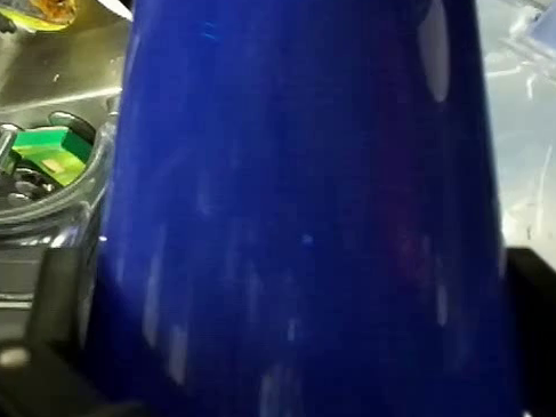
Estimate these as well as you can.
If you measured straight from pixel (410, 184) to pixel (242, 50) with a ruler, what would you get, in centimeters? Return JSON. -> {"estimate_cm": 3.4}
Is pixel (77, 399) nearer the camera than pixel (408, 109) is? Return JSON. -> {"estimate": true}
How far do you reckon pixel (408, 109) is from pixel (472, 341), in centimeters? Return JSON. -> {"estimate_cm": 3.6}
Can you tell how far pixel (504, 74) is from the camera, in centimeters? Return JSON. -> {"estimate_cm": 32.0}
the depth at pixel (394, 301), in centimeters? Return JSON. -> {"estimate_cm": 12.3}
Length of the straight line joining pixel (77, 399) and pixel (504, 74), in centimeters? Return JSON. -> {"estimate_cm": 25.0}
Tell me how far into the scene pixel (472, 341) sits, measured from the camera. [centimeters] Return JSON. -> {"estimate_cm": 12.7}
